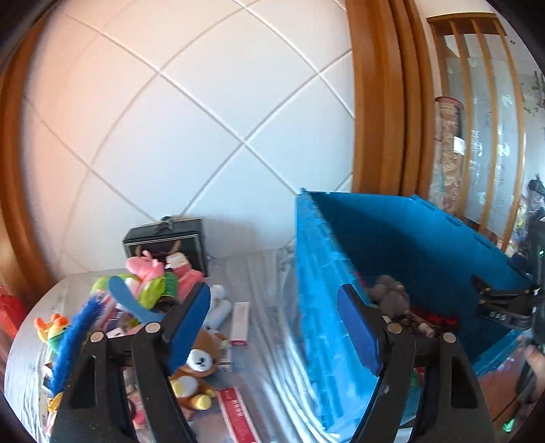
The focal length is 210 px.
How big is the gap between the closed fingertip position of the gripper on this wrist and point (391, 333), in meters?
0.081

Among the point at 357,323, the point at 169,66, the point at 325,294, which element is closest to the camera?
the point at 357,323

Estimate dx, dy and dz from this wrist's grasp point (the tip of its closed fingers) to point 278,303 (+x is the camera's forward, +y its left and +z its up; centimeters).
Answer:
(42.6, -1.9, -17.0)

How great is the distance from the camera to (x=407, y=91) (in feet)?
1.954

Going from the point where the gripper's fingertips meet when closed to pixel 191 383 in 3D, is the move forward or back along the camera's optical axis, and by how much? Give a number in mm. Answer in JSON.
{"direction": "forward", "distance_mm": 152}

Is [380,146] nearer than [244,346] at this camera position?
No

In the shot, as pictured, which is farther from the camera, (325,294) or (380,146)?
(380,146)

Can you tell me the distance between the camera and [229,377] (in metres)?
0.356

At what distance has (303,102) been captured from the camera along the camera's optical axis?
656 millimetres

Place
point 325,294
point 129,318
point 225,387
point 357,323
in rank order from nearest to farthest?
point 357,323, point 325,294, point 225,387, point 129,318

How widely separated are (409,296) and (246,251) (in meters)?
0.622

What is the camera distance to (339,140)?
754 mm

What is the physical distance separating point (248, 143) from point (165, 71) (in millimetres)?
408

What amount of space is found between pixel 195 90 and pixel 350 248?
725mm

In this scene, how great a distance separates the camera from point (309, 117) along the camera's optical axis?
2.254ft

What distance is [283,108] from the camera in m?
0.650

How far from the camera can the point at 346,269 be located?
21.7 cm

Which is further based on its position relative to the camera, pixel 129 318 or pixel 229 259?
pixel 229 259

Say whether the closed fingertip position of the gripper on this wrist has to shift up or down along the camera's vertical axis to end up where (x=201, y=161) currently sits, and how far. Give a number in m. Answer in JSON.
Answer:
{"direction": "up", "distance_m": 0.266}

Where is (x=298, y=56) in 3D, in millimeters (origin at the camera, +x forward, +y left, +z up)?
(571, -100, 645)

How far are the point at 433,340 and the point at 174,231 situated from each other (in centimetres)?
66.6

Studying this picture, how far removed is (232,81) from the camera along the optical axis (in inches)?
22.18

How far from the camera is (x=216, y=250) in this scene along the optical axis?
788mm

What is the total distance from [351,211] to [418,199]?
229mm

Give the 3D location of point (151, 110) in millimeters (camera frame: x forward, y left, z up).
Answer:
(524, 395, 396)

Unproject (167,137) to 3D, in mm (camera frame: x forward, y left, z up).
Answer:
(580, 343, 307)

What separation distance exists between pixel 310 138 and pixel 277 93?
0.211 metres
